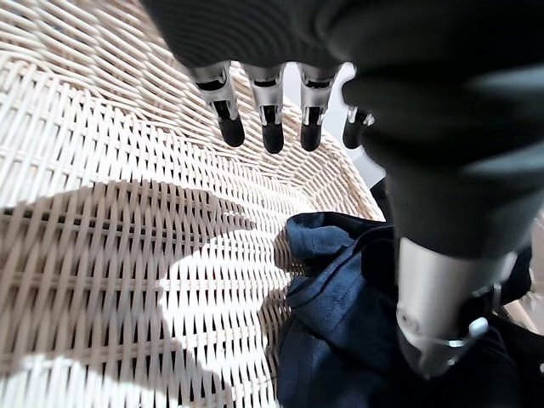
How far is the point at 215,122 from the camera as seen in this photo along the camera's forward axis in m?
0.220

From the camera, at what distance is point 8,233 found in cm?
10.7

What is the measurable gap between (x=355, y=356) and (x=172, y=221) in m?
0.132

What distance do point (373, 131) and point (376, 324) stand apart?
0.126 meters

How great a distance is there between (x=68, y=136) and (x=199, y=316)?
12.2cm

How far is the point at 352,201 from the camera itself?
11.89 inches

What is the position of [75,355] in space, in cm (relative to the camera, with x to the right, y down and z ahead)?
(-7.8, 5.3, 10.3)

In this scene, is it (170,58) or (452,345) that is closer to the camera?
(452,345)

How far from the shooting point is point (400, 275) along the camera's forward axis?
0.247 ft

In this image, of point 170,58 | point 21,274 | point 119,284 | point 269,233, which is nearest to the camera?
point 21,274

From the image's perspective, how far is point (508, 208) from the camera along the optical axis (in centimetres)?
5.1

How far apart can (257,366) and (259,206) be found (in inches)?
5.09

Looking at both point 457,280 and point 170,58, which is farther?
point 170,58

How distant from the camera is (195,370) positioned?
13.1 cm

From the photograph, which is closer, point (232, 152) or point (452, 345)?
point (452, 345)

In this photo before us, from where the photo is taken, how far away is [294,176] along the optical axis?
0.300 metres

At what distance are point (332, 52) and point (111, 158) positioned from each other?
146 mm

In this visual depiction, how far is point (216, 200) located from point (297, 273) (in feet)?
0.301

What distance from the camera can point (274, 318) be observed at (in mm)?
182

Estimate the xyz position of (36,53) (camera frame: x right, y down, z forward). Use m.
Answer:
(-0.136, -0.094, 0.148)

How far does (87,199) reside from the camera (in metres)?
0.136

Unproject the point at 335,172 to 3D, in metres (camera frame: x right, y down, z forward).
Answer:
(0.067, -0.054, 0.312)

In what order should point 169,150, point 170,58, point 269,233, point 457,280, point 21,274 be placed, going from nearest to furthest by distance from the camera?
point 457,280, point 21,274, point 170,58, point 169,150, point 269,233
